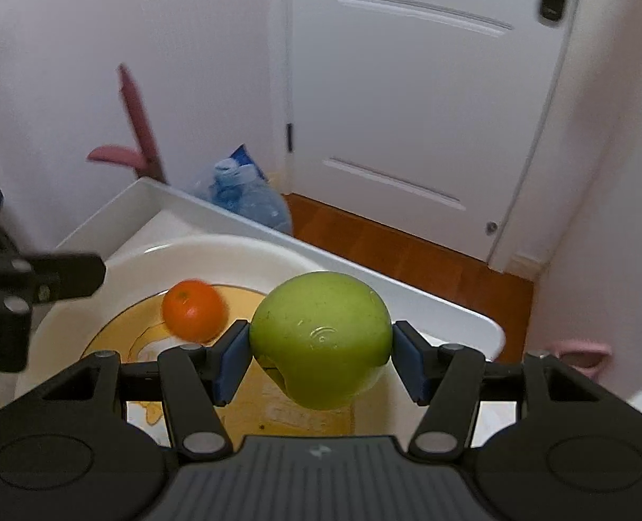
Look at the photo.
For my depth test, please say which of the surface at <303, 177> and the surface at <471, 144> is the farther object.
[A] the surface at <471, 144>
[B] the surface at <303, 177>
-> B
Where along the depth axis is the surface at <276, 210>, counting from the camera?
[A] 86 cm
[B] 152 cm
-> A
Could you tell me how far apart the surface at <405, 211> and the surface at <471, 144> really are?
[A] 35 cm
[B] 74 cm
[C] 157 cm
[D] 332 cm
-> A
Find the distance between the surface at <375, 378> and the camera.
[A] 8 cm
[B] 20 cm
[C] 13 cm
-> C
How much greater is the camera distance to the surface at <264, 117> than to the surface at <246, 426>?
[A] 65 cm
[B] 102 cm
[C] 42 cm
[D] 27 cm
-> B
How far is the surface at <276, 210> away from the surface at <264, 117>?
[A] 50 cm
[B] 212 cm
[C] 25 cm
[D] 103 cm
-> A
Distance of the surface at <405, 211> from the lens?
[A] 273 cm
[B] 61 cm
[C] 129 cm
-> C
